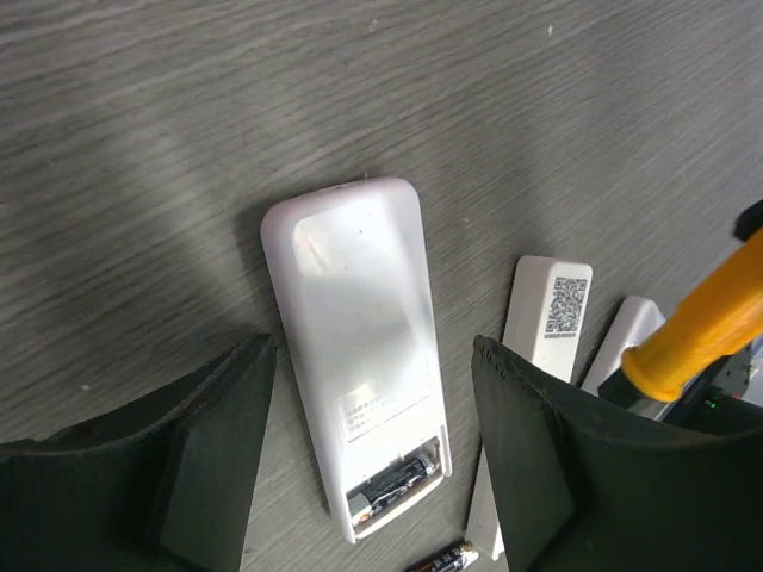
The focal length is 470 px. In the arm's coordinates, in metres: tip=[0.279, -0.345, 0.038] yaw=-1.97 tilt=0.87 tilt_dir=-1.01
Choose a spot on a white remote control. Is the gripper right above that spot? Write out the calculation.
White remote control: pixel (357, 358)
Spot straight below the gripper: (361, 340)
Offset right in the picture ≈ -0.002 m
Offset up in the picture ≈ -0.005 m
Picture right, in the arm's axes = (cos(yaw), sin(yaw)) = (cos(-1.97), sin(-1.97)) = (-0.389, -0.921)
Picture up, in the arm's axes = (-sin(yaw), cos(yaw)) = (0.921, -0.389)
Move = offset right × picture right + offset up × picture up = -0.002 × (-0.389, -0.921) + (-0.005) × (0.921, -0.389) = (-0.004, 0.004) m
New position = tip + move = (0.279, -0.345) + (-0.004, 0.004) = (0.275, -0.341) m
Distance to move = √((-0.004)² + 0.004²) = 0.006 m
Lined up (within 0.02 m)? 0.006 < 0.02, so yes
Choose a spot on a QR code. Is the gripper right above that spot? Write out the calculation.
QR code: pixel (566, 305)
Spot straight below the gripper: (361, 340)
Offset right in the picture ≈ 0.109 m
Offset up in the picture ≈ -0.002 m
Picture right, in the arm's axes = (cos(yaw), sin(yaw)) = (cos(-1.97), sin(-1.97)) = (-0.389, -0.921)
Picture up, in the arm's axes = (-sin(yaw), cos(yaw)) = (0.921, -0.389)
Move = offset right × picture right + offset up × picture up = 0.109 × (-0.389, -0.921) + (-0.002) × (0.921, -0.389) = (-0.044, -0.100) m
New position = tip + move = (0.279, -0.345) + (-0.044, -0.100) = (0.235, -0.445) m
Distance to move = √((-0.044)² + (-0.100)²) = 0.109 m
Lined up (within 0.02 m)? 0.109 ≥ 0.02, so no
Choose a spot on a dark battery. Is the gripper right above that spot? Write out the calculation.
Dark battery: pixel (394, 486)
Spot straight below the gripper: (361, 340)
Offset right in the picture ≈ 0.018 m
Offset up in the picture ≈ -0.064 m
Picture right, in the arm's axes = (cos(yaw), sin(yaw)) = (cos(-1.97), sin(-1.97)) = (-0.389, -0.921)
Picture up, in the arm's axes = (-sin(yaw), cos(yaw)) = (0.921, -0.389)
Move = offset right × picture right + offset up × picture up = 0.018 × (-0.389, -0.921) + (-0.064) × (0.921, -0.389) = (-0.066, 0.008) m
New position = tip + move = (0.279, -0.345) + (-0.066, 0.008) = (0.213, -0.337) m
Distance to move = √((-0.066)² + 0.008²) = 0.066 m
Lined up (within 0.02 m)? 0.066 ≥ 0.02, so no
